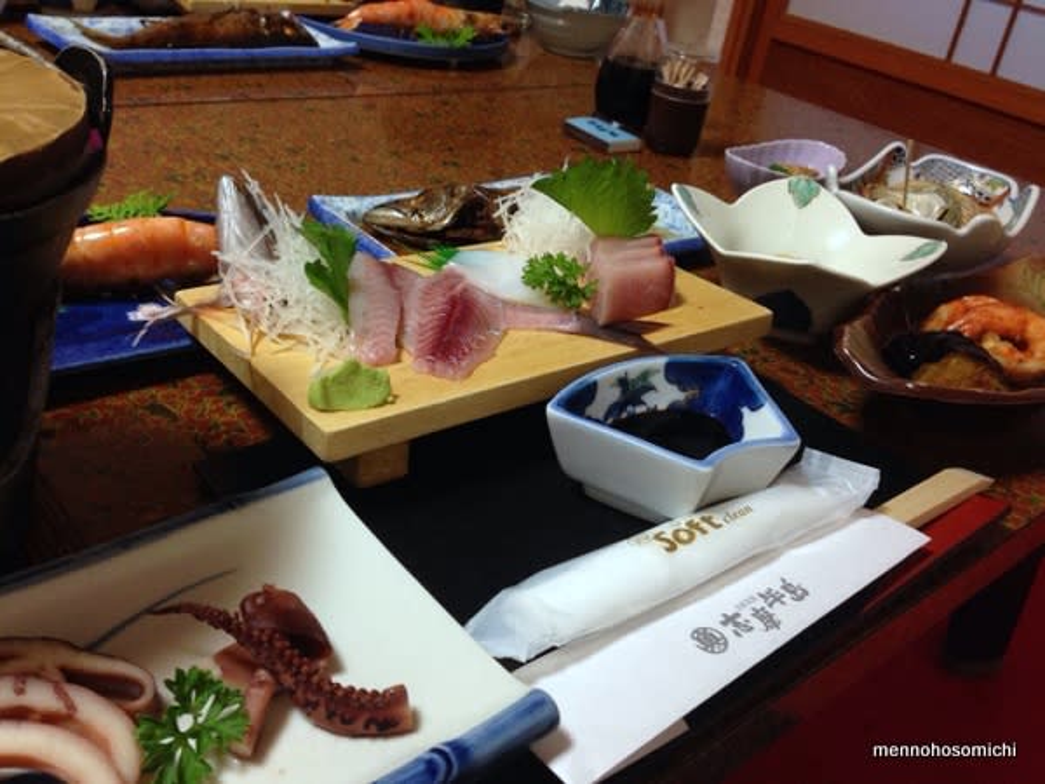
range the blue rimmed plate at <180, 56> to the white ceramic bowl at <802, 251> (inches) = 18.3
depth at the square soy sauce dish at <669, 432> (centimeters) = 64.0
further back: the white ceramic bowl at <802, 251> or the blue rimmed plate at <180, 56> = blue rimmed plate
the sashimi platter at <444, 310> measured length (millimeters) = 236
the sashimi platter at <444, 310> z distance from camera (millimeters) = 634
